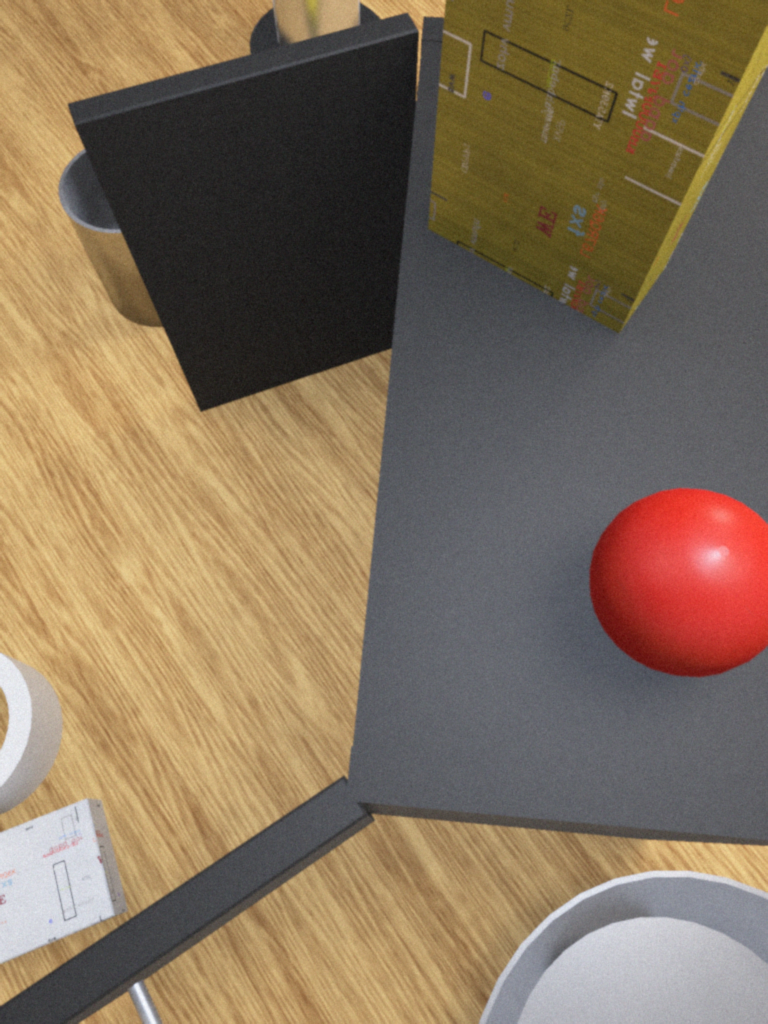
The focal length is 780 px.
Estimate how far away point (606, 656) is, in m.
0.26
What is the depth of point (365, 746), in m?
0.24
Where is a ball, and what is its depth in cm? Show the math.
Pixel: (684, 582)
Opposite edges: (678, 488), (678, 675)
Size in the image = 675 - 488 = 187 px
Real size: about 5.4 cm
Distance from the camera = focal length * real size / size in the image = 780 * 5.4 / 187 = 22.5 cm
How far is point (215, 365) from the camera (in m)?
0.54
